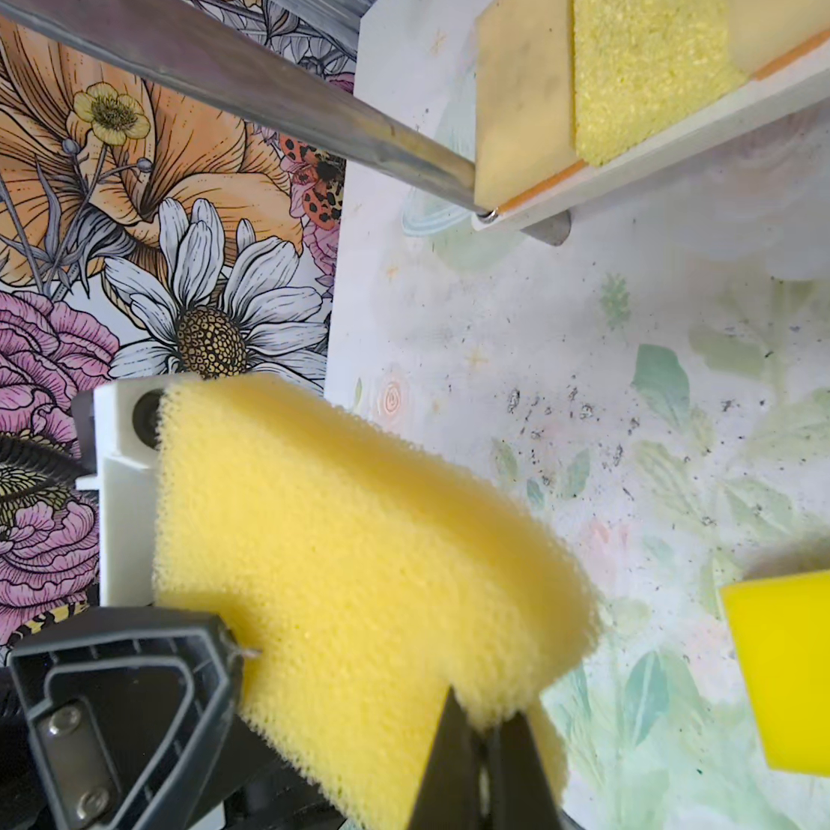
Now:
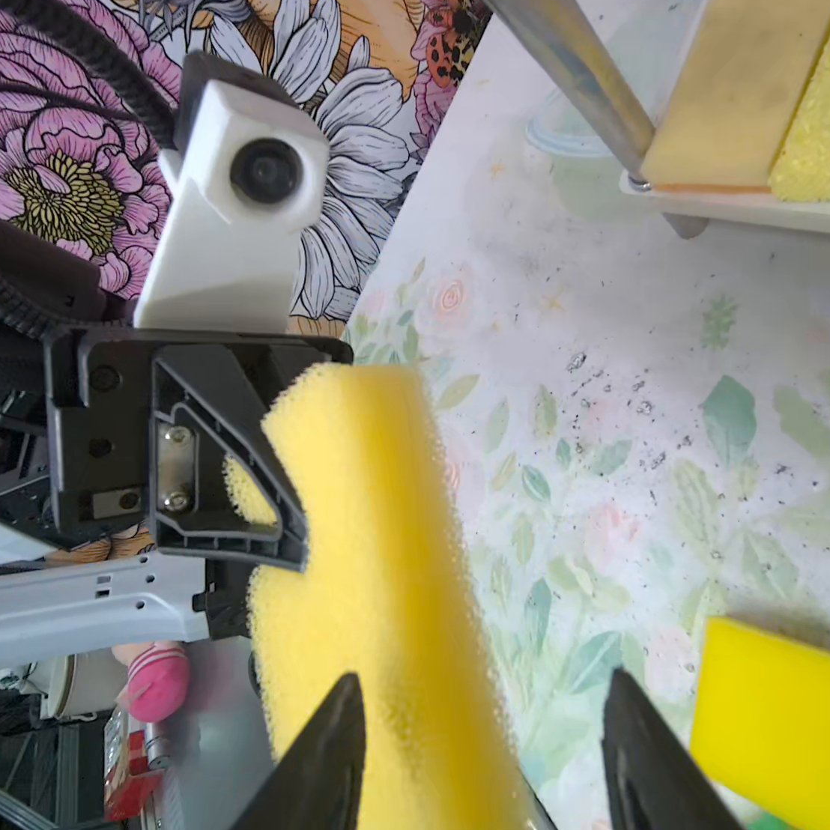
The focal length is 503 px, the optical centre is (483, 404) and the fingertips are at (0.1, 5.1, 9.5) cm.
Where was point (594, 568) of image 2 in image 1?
[605, 595]
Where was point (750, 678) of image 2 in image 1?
[786, 636]
